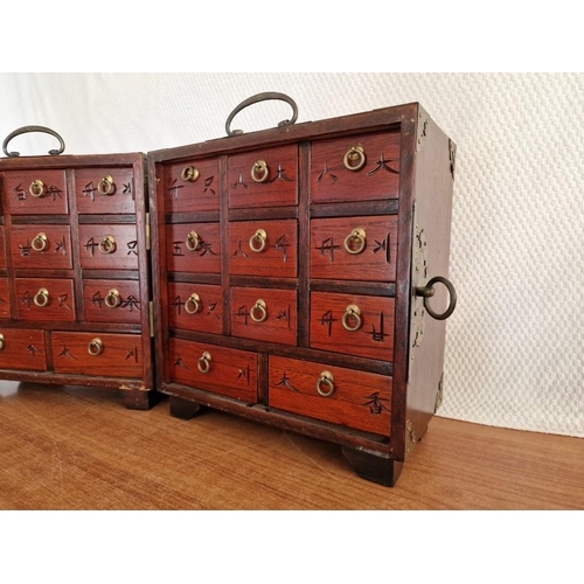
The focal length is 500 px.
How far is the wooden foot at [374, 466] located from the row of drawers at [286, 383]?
~9.8 centimeters
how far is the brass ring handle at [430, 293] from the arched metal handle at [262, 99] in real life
~22.3 centimeters
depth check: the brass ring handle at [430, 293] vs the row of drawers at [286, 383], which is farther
the row of drawers
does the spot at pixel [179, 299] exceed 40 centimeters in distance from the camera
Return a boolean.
true
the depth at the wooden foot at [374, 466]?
~38.9 centimeters
